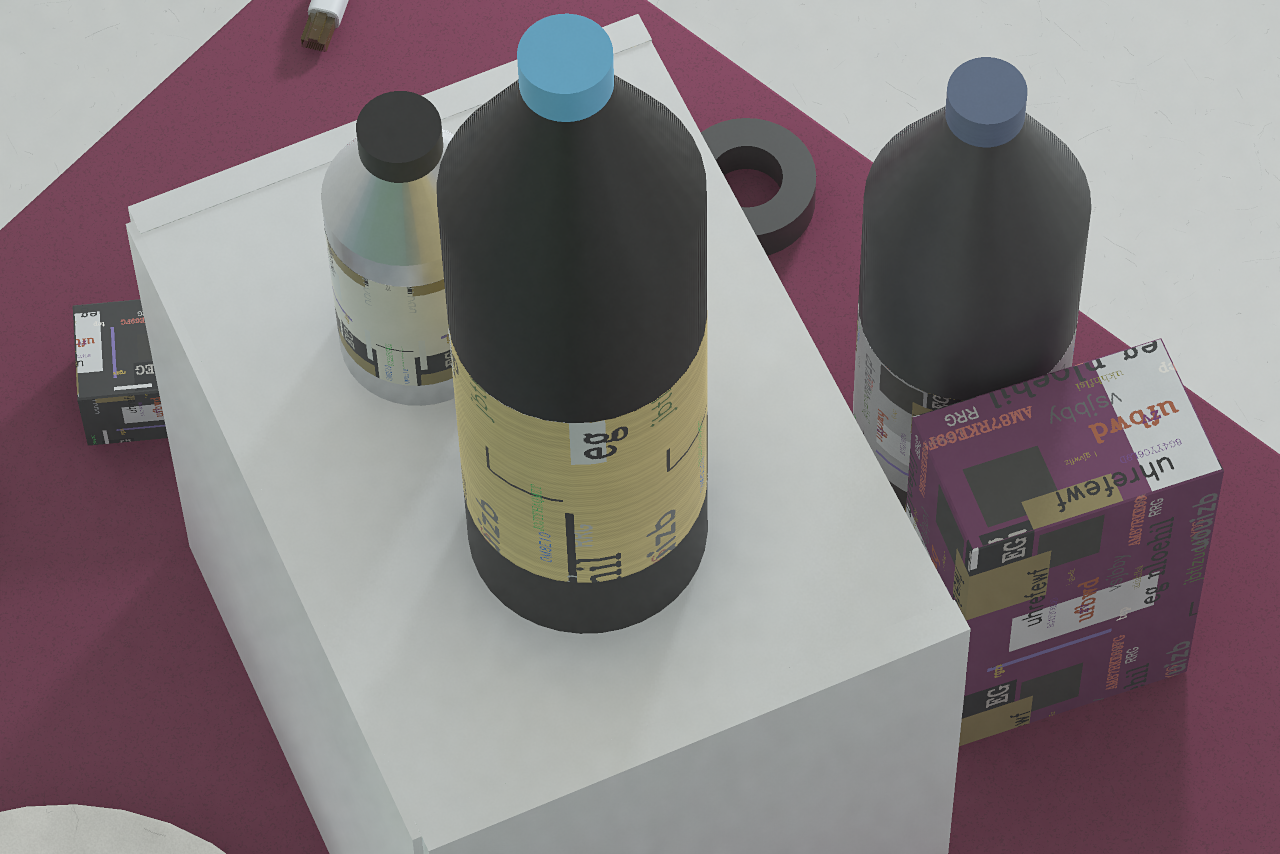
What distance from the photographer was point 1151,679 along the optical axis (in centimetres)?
205.1

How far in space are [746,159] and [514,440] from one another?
1.750ft

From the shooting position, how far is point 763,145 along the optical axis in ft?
7.107

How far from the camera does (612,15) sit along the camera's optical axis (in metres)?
2.224

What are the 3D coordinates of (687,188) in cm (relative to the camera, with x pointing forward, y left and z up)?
(158.4, -1.5, 7.7)

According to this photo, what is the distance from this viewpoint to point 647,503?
170.5 centimetres

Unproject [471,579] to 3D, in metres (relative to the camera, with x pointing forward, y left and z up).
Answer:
(1.790, 0.061, -0.056)

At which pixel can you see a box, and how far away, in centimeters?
(1068, 532), 190.4 centimeters

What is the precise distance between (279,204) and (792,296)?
1.142 feet

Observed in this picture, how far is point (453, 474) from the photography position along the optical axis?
1811mm

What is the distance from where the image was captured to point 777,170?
7.118 feet

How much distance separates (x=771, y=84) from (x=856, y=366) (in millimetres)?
1332

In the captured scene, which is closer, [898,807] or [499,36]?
[898,807]

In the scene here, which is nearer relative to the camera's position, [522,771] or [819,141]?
[522,771]

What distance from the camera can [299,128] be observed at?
2197 mm

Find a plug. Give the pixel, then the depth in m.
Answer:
[322,23], 2.209 m

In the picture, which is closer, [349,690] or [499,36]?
[349,690]

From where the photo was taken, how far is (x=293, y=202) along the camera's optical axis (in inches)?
73.62

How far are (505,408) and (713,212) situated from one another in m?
0.241
